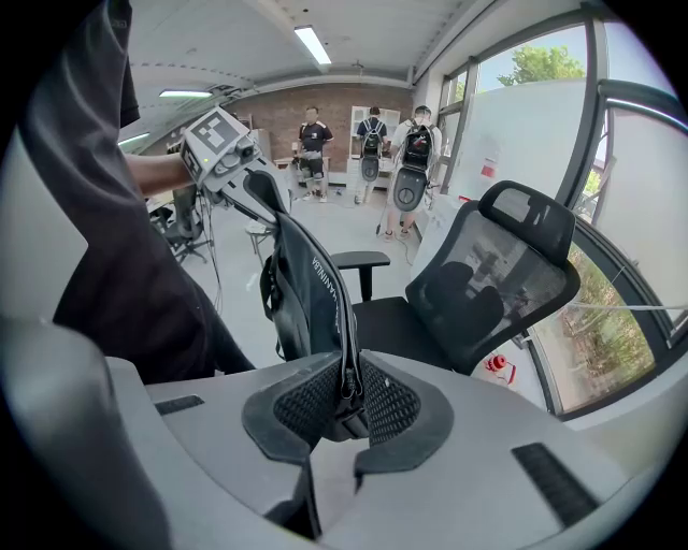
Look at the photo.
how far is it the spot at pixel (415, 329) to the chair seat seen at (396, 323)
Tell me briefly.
Looks like 9.2 centimeters.
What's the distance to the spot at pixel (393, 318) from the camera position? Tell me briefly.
Around 71.8 centimeters.
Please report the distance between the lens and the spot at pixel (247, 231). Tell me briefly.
About 131.8 centimeters from the camera.
